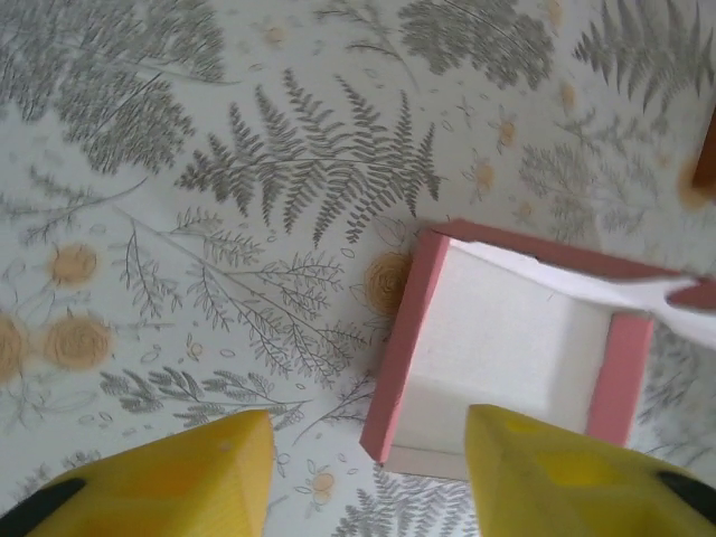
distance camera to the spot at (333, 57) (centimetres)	26
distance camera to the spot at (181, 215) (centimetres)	23
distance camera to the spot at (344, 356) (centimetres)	27
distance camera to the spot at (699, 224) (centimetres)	37
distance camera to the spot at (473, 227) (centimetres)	28
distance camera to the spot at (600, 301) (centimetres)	32
